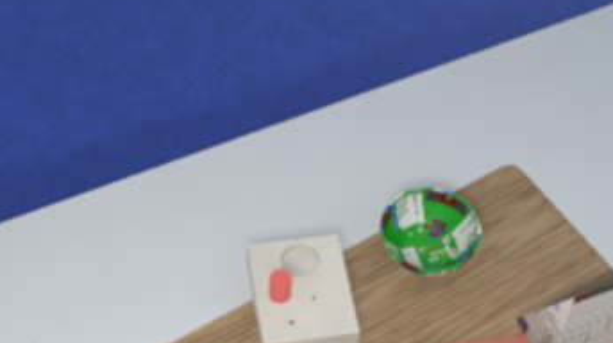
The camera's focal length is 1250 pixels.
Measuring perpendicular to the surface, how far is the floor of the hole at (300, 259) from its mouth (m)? 0.009m
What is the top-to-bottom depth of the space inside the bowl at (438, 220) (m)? 0.036m
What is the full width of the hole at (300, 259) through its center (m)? 0.035m
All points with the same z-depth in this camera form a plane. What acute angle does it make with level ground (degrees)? 38°
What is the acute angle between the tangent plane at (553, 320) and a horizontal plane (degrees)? 90°
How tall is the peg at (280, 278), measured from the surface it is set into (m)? 0.025m
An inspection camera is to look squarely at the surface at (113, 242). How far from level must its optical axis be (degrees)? 90°
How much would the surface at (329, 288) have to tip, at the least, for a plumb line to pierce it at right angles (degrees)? 0°
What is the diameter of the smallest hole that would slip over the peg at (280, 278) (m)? 0.019m
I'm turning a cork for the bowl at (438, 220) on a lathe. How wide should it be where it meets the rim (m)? 0.086m
